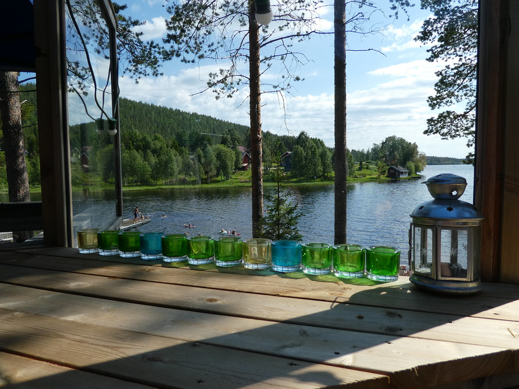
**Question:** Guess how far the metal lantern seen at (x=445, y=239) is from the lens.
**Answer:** It's about 750 mm away.

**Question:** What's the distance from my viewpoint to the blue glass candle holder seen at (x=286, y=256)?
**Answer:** 885 mm from the camera.

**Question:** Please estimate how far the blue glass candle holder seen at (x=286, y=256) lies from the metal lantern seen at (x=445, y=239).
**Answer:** ~295 mm

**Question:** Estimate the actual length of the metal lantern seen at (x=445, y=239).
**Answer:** I'd guess 202 mm.

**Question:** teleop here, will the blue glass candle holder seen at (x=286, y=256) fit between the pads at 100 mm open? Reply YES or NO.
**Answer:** YES

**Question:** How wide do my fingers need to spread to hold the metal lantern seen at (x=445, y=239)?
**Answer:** That'd be about 119 mm.

